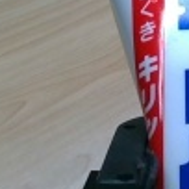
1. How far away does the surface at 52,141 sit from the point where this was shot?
28.6 centimeters
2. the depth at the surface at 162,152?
8.2 centimeters
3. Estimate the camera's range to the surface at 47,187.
26.7 centimeters
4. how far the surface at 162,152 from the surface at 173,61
1.9 centimeters
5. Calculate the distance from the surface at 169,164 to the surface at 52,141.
21.0 centimeters
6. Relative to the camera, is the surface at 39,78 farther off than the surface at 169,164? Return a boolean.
true
